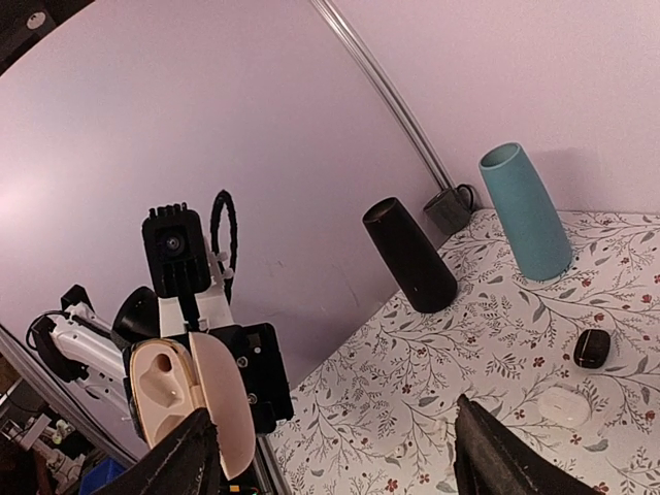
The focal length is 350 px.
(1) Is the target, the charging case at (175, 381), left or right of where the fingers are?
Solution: left
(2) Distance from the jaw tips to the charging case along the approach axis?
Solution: 0.015 m
